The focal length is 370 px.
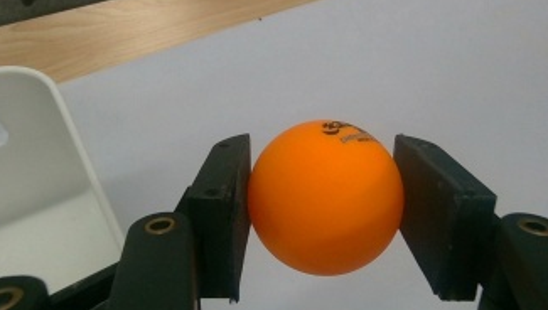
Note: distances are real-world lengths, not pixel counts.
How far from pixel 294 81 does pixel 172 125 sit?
0.106 m

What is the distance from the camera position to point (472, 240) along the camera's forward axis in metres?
0.071

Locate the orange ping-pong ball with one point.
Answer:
[326,199]

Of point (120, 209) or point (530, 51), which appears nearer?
point (120, 209)

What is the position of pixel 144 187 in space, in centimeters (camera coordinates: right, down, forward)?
(-8.6, 2.2, 24.3)

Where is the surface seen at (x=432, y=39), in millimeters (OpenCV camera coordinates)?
(159, -116, 361)

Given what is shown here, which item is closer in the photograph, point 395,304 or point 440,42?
point 395,304

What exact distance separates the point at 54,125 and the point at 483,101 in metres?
0.331

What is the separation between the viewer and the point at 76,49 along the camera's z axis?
319 mm

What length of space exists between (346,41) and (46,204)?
274mm

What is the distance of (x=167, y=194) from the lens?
0.243m

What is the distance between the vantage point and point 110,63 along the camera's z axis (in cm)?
31.8

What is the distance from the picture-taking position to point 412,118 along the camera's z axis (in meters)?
0.303

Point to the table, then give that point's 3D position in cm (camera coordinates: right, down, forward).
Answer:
(137, 22), at (-12.8, -12.4, 34.6)

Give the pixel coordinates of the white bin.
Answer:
(7, 203)

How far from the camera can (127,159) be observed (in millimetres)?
253

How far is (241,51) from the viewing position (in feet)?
1.041

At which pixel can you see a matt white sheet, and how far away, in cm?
[474,66], 34.8 cm

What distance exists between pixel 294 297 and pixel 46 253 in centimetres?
14.6

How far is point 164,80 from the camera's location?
0.292 metres

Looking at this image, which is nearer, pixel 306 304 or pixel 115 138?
pixel 306 304
